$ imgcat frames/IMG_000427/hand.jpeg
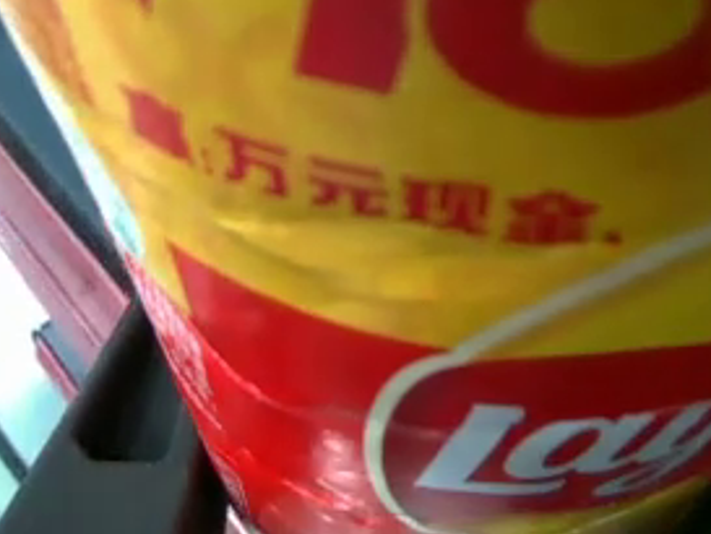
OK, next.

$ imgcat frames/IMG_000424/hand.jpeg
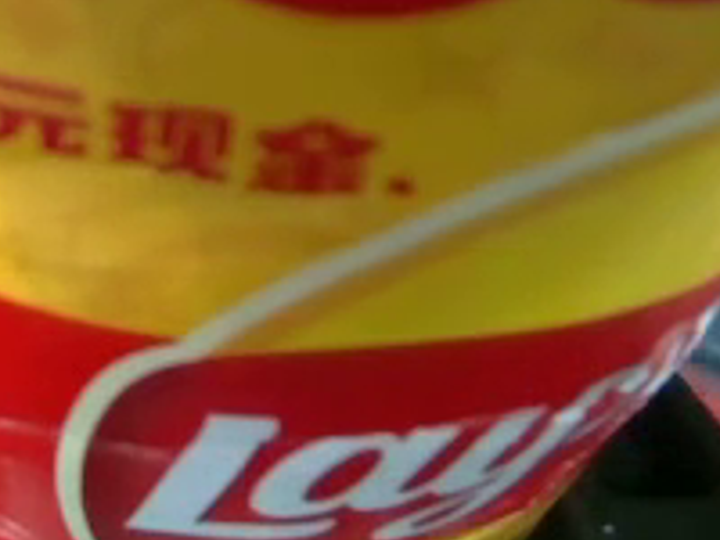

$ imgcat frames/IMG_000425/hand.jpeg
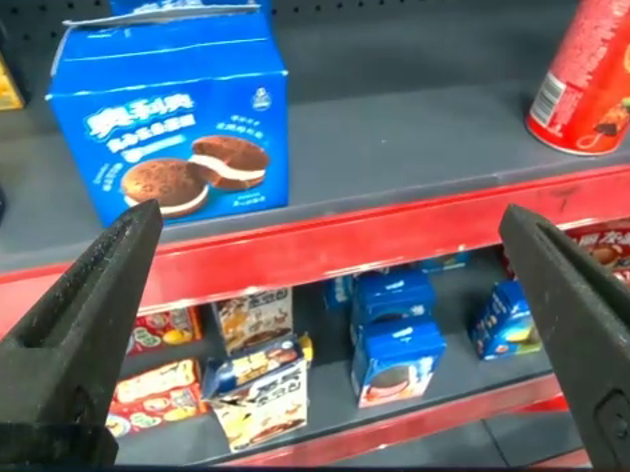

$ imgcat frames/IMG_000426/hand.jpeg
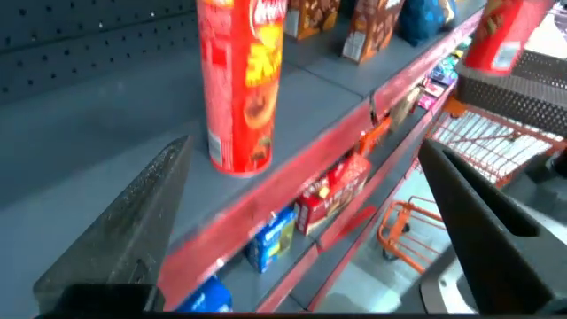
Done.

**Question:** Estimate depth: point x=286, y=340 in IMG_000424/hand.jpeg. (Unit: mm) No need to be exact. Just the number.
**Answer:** 56

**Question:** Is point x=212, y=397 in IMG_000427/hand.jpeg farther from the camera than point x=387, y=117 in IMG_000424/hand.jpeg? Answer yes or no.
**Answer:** yes

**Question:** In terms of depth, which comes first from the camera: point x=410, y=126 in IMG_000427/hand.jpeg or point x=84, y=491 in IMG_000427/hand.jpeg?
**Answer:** point x=410, y=126 in IMG_000427/hand.jpeg

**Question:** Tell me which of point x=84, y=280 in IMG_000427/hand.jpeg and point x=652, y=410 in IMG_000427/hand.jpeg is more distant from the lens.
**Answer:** point x=84, y=280 in IMG_000427/hand.jpeg

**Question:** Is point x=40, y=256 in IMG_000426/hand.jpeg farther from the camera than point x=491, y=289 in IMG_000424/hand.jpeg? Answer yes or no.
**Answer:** yes

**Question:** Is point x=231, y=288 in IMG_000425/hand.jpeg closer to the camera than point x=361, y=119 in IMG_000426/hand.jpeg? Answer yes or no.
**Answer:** yes

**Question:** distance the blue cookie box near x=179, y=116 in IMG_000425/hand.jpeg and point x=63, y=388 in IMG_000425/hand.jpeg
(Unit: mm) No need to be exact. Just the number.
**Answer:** 164

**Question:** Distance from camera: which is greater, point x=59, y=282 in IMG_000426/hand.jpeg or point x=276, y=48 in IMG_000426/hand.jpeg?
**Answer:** point x=276, y=48 in IMG_000426/hand.jpeg

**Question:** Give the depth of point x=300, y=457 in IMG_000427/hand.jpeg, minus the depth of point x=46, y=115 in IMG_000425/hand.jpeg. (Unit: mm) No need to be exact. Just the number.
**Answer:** -252

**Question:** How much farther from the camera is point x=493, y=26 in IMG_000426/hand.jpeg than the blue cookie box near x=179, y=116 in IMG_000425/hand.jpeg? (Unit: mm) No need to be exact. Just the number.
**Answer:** 167

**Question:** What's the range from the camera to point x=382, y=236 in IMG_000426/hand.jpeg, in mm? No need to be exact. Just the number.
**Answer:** 1405

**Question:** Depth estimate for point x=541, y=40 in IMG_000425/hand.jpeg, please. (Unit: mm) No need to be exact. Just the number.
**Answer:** 454

